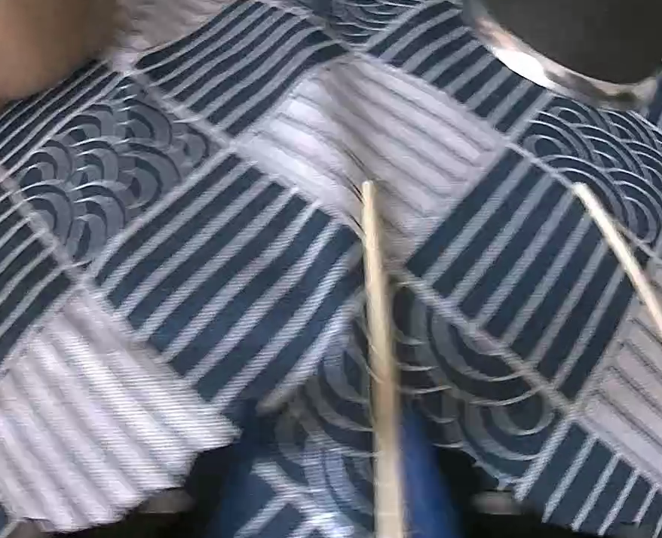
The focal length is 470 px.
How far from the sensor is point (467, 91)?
0.179m

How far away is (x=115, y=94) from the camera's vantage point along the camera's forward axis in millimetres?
179

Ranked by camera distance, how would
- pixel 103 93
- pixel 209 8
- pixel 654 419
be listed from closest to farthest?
pixel 654 419 < pixel 103 93 < pixel 209 8

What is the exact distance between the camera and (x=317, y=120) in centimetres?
17.0

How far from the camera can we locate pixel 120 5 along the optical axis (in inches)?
8.34

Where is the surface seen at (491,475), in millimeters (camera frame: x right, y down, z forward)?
(47, 59, 119)

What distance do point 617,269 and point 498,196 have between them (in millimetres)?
53

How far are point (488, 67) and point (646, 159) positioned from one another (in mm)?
83

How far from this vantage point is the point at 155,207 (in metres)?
0.154

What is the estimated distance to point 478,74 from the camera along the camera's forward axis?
185mm

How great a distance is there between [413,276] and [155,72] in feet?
0.472

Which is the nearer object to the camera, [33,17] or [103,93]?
[33,17]

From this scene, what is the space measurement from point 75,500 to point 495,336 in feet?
0.457

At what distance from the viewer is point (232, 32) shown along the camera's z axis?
0.640 ft

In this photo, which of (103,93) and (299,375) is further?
(103,93)

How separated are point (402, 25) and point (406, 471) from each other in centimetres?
19.0

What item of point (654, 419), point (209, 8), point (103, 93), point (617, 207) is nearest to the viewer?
point (654, 419)

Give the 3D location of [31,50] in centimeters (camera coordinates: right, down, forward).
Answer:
(-12.6, -9.6, 15.2)

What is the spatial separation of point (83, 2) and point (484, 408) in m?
0.224

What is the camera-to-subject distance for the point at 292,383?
12.9 cm

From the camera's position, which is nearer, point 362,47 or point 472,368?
point 472,368

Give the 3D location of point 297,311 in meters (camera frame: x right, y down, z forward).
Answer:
(-0.010, 0.013, 0.139)

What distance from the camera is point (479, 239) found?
0.492 ft
